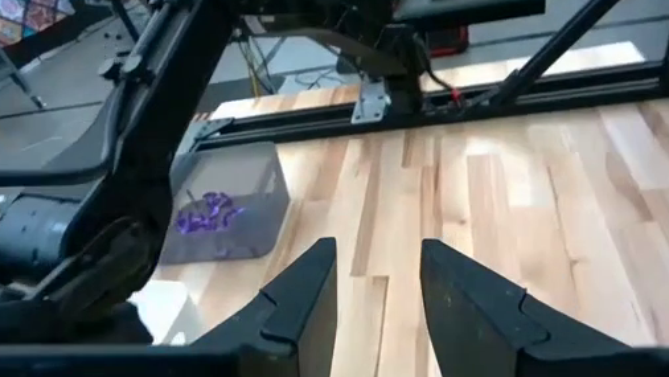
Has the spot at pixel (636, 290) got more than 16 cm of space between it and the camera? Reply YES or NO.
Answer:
YES
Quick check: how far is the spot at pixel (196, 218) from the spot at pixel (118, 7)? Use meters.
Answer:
4.251 m
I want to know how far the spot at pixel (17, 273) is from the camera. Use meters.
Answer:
0.215 m
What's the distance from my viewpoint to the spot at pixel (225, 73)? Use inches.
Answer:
135.6 in
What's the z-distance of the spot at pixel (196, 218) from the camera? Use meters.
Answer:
0.607 m
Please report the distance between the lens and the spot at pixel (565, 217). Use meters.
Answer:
0.450 m
